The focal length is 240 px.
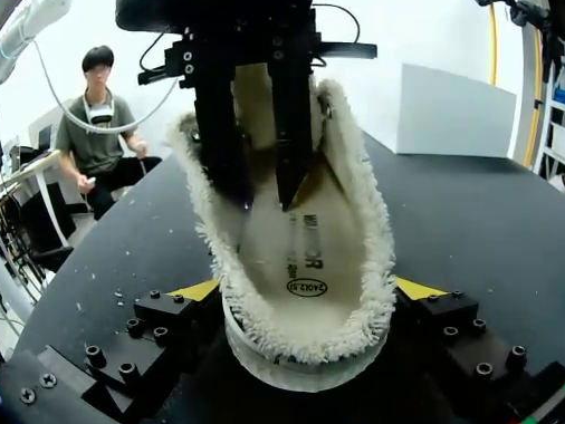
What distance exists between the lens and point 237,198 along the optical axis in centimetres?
15.1

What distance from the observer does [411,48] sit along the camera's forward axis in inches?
44.26

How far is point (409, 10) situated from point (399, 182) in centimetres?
165.7

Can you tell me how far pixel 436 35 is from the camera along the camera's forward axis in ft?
3.390

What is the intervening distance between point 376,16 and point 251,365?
1.728m

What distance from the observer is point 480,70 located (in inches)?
42.61

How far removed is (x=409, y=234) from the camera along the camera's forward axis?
0.160 metres

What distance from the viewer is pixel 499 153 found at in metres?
0.307

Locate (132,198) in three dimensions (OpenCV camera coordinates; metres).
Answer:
(-0.188, -0.014, 0.251)

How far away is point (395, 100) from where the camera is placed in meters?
0.290

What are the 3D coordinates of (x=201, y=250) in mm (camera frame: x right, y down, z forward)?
(-59, 28, 163)

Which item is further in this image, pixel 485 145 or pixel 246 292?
pixel 485 145

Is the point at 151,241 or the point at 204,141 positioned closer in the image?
the point at 204,141

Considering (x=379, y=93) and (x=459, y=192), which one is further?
(x=379, y=93)

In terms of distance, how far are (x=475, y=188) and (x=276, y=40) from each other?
0.270m

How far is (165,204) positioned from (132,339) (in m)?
0.190

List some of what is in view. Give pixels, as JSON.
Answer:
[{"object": "shoe", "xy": [305, 319]}]

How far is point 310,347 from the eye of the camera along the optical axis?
0.066 metres
